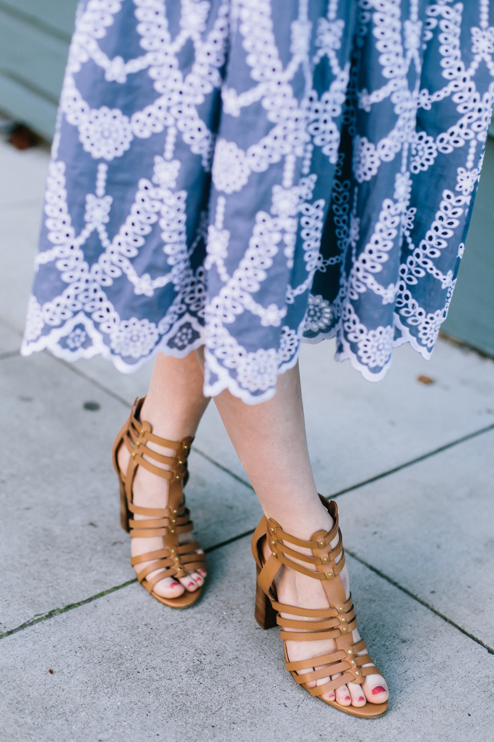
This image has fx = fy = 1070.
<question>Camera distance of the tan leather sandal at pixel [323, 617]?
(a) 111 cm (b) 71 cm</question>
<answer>(a) 111 cm</answer>
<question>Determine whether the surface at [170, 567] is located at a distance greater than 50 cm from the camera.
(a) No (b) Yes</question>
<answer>(b) Yes</answer>
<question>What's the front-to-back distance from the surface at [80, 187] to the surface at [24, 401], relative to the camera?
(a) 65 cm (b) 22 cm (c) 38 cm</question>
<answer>(a) 65 cm</answer>
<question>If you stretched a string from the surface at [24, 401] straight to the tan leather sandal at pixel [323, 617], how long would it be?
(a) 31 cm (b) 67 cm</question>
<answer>(b) 67 cm</answer>
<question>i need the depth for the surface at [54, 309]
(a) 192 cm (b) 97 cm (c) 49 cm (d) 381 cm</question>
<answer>(b) 97 cm</answer>
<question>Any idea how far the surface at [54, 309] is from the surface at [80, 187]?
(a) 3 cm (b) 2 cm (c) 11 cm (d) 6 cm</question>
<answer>(c) 11 cm</answer>
